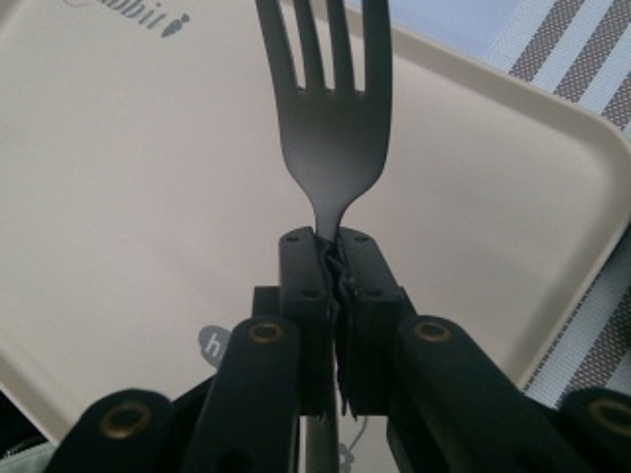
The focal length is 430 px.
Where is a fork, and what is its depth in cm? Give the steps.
Pixel: (332, 119)
Opposite edges: (278, 122), (390, 113)
Apparent size = √((390 − 278)² + (122 − 113)²) = 112 px
Physical size ≈ 2.7 cm
Distance from the camera = focal length × physical size ÷ apparent size = 430 × 2.7 ÷ 112 = 10.4 cm
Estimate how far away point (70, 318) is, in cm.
23.4
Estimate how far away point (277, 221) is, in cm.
21.9
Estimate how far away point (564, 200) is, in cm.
19.1
